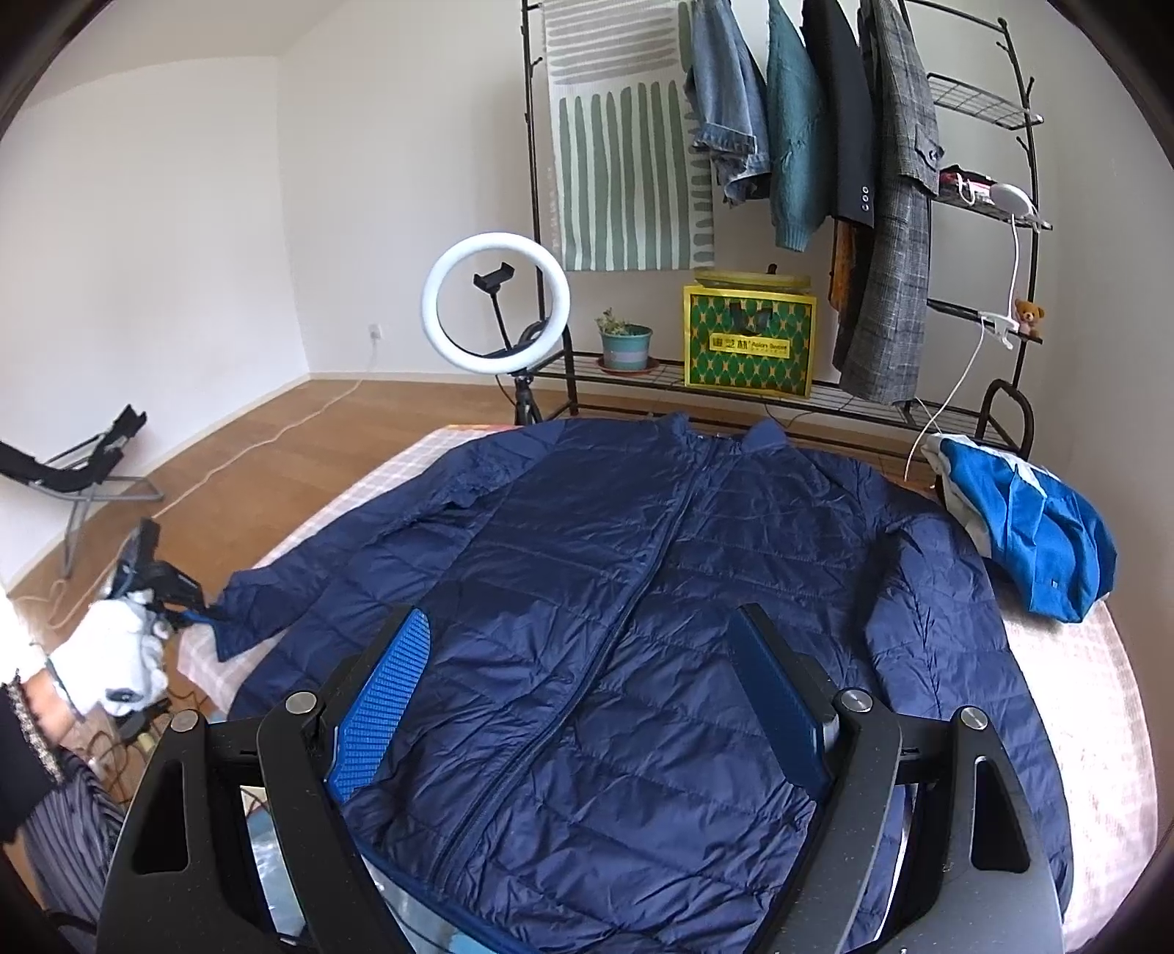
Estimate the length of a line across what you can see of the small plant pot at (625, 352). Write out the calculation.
Actual size ≈ 12.8 cm
Edges: (602, 347), (649, 347)
Size in pixels = 649 − 602 = 47 px
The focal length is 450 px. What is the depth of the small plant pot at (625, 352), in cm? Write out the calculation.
Distance = focal length × actual size / size in pixels = 450 × 12.8 / 47 = 122.6 cm
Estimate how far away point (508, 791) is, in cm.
23.1
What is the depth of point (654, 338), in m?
1.441
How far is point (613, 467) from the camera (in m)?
0.601
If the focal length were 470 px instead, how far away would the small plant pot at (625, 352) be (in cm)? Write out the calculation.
Distance = focal length × actual size / size in pixels = 470 × 12.8 / 47 = 128.0 cm
